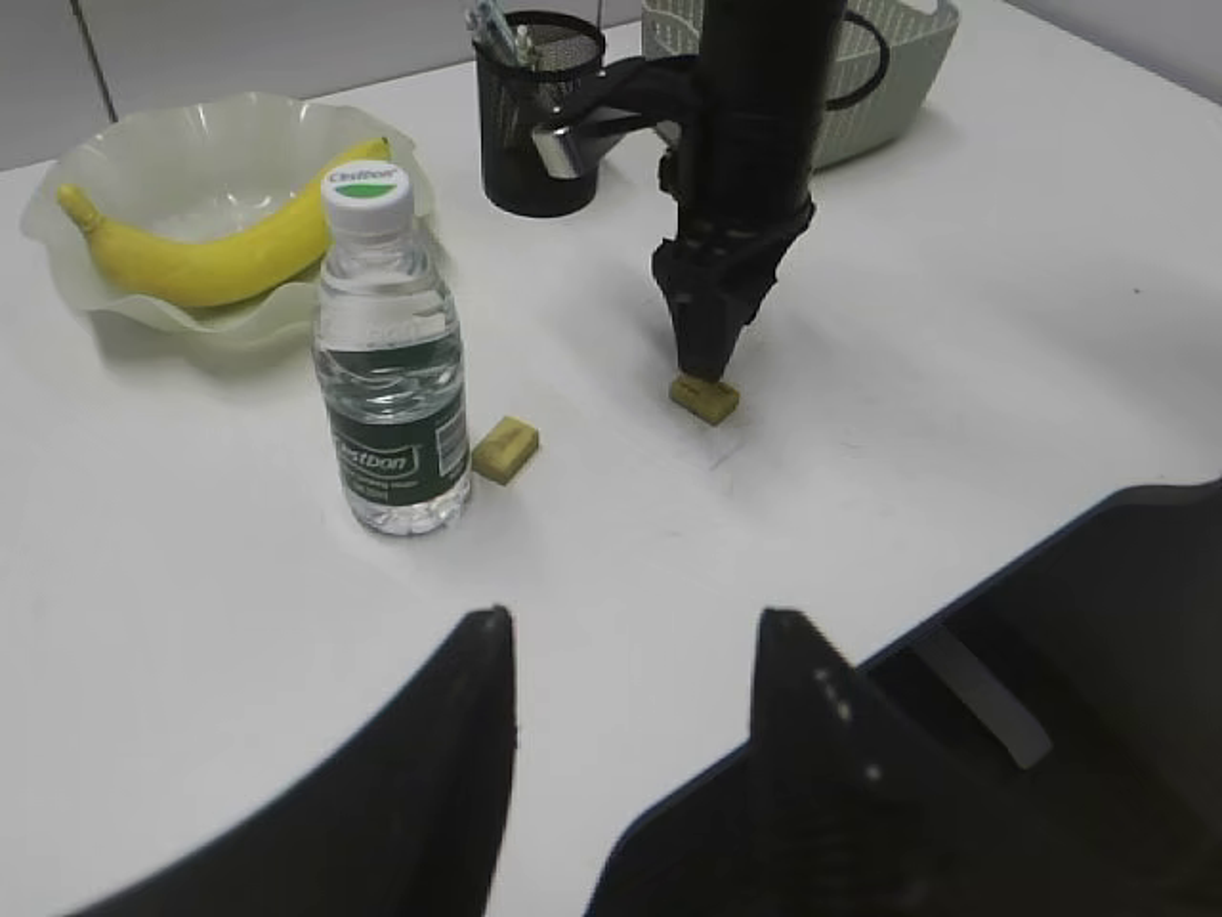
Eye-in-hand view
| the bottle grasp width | 57 millimetres |
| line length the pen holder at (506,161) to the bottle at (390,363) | 275 millimetres |
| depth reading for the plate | 480 millimetres |
